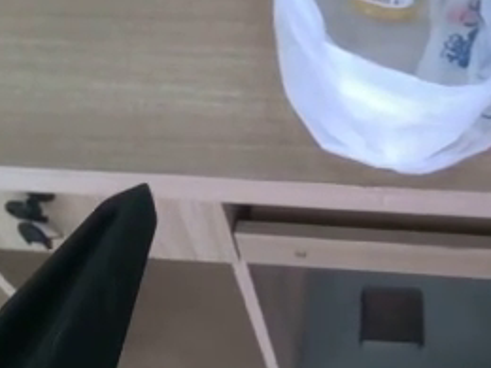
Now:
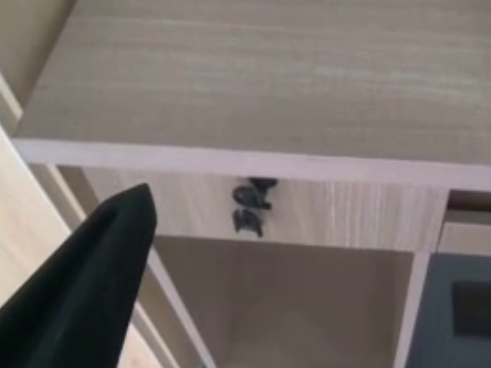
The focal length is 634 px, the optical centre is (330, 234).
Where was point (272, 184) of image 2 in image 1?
[49, 198]
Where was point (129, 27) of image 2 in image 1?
out of view
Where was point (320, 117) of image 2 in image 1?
[78, 132]
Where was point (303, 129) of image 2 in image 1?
[58, 143]
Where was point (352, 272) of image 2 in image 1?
hidden
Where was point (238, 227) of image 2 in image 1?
[29, 240]
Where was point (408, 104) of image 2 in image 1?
[170, 117]
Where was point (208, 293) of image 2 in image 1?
hidden
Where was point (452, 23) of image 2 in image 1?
[235, 35]
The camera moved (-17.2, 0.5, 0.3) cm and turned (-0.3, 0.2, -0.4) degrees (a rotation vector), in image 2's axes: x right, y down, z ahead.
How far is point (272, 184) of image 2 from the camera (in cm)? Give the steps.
Match in image 1: (49, 198)
Lens distortion: small
Without the rotation = (49, 198) rotated by (0.3, -0.2, 0.4) degrees = (47, 193)
Parallax in x = 47 - 272 = -225 px
Pixels from centre = 47 - 330 = -283 px
Depth = (focal length * move right - pixels from centre * move ahead) / parallax = (634 * (-17.2) - (-283) * 0.3) / (-225) = (-10904.8 - (-84.9)) / (-225) = -10819.9 / (-225) = 48.1 cm
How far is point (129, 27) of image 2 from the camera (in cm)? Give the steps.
Match in image 1: out of view, so can't triangulate
Estimated depth: about 49.8 cm
